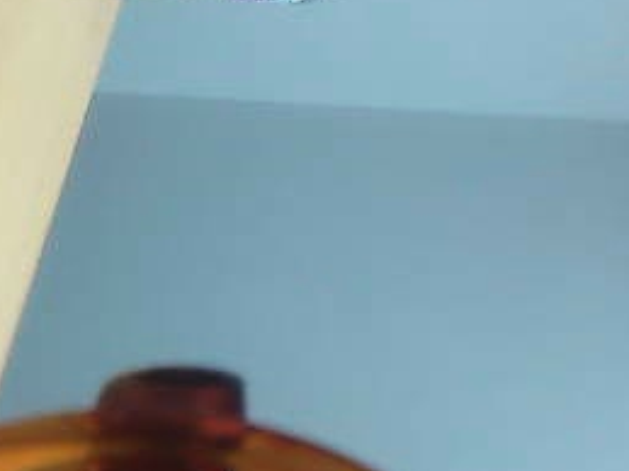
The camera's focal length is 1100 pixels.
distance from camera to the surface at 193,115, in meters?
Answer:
around 2.71 m
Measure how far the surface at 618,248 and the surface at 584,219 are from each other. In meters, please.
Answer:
around 0.11 m
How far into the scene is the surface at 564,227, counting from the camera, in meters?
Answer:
around 2.51 m
